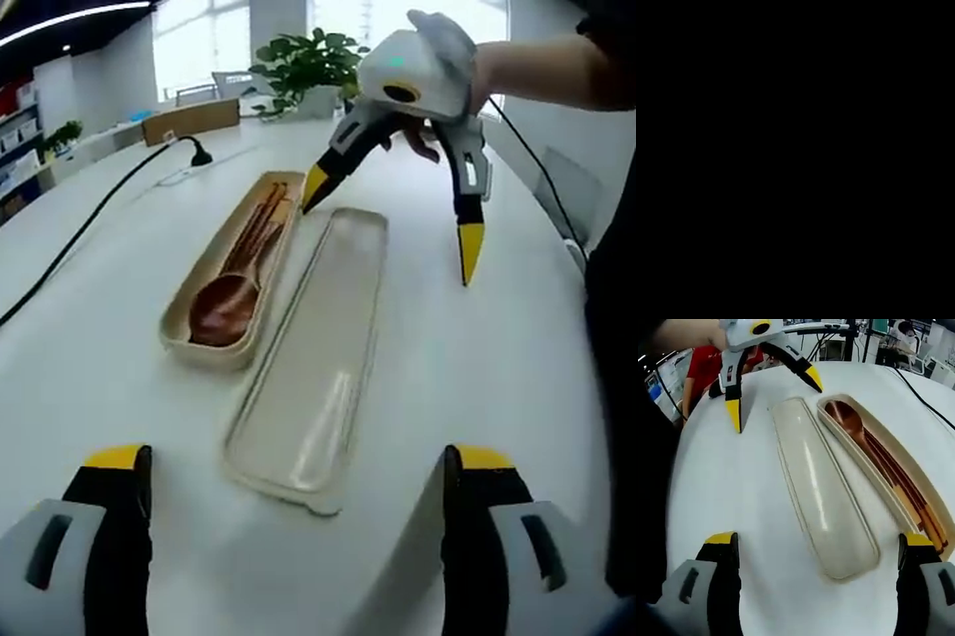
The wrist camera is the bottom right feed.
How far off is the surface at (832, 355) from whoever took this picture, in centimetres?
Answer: About 152.4 centimetres.
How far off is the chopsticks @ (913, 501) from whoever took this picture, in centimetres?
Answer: About 10.1 centimetres.
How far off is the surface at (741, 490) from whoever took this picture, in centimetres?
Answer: About 14.6 centimetres.
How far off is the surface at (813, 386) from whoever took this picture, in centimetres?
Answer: About 19.7 centimetres.
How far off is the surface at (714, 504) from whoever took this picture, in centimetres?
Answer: About 14.4 centimetres.
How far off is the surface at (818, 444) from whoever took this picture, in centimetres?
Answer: About 15.6 centimetres.
